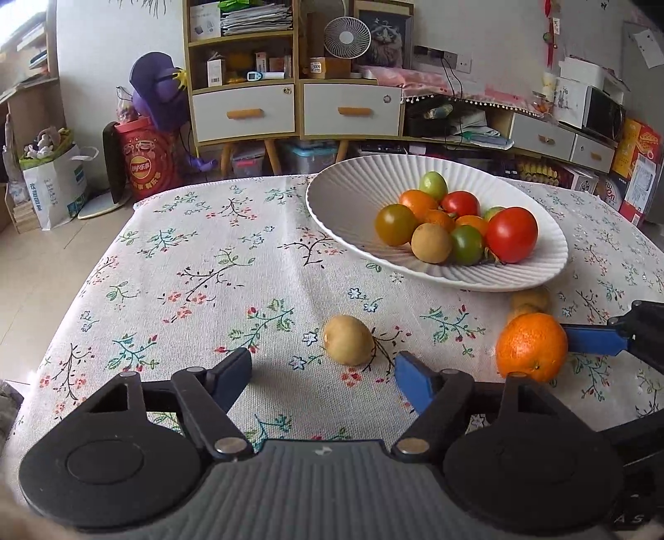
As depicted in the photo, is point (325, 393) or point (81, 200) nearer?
point (325, 393)

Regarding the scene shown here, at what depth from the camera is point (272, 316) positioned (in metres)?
0.19

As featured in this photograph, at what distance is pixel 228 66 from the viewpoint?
35.25 inches

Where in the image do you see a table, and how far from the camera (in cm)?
[199,266], 22.3 cm

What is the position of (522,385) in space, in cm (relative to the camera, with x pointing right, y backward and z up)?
(6.3, -7.8, -3.2)

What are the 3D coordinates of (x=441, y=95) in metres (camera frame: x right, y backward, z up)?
(0.452, -0.956, 0.719)

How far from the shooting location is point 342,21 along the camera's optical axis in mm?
840

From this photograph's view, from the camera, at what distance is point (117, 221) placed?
0.98 metres

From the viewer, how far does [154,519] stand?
0.04 m

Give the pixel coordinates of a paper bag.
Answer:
(54, 183)

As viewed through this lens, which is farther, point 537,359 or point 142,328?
point 142,328

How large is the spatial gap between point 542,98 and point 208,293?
1.81 meters

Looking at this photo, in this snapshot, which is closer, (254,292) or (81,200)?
(254,292)

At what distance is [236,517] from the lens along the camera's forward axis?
40mm

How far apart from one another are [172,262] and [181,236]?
39 mm

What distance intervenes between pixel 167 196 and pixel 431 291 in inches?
11.96

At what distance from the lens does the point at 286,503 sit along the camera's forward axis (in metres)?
0.04

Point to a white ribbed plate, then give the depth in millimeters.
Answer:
[357,200], 251 millimeters

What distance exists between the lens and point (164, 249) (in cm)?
24.2

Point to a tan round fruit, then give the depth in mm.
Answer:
(347, 339), 149 mm

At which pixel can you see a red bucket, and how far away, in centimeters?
(143, 162), 100.2 centimeters
